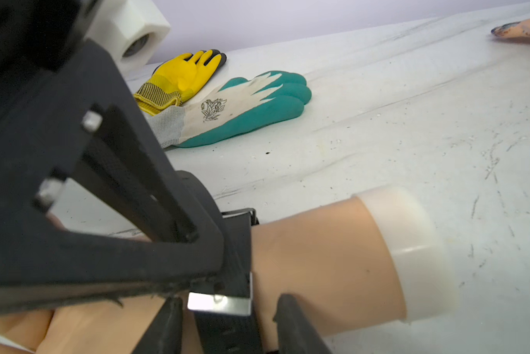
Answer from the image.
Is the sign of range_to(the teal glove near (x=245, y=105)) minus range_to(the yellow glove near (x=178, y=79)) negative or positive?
Negative.
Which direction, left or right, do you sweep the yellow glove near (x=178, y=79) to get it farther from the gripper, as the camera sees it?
Left.
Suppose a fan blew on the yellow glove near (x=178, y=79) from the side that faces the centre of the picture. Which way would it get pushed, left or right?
Left.
